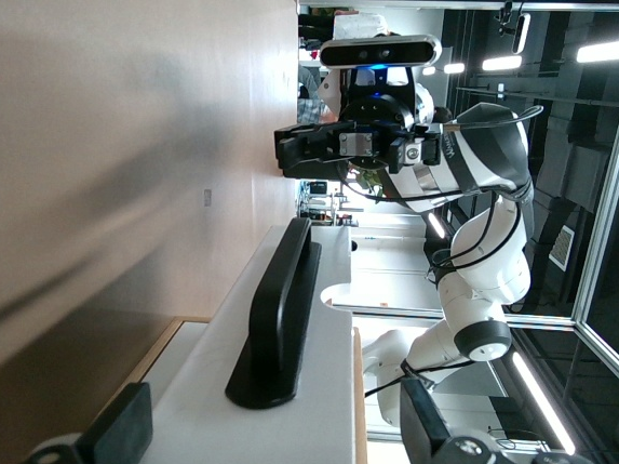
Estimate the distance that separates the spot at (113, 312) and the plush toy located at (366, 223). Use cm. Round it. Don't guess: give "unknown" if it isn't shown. unknown
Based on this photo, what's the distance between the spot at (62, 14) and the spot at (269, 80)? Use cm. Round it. 78 cm
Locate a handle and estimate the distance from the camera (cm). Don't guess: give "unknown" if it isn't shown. (278, 312), 19 cm
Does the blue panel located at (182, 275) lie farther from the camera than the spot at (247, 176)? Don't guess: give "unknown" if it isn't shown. unknown
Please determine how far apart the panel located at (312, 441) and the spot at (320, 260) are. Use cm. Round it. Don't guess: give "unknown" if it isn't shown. 17 cm
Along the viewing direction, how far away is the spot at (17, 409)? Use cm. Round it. 24 cm
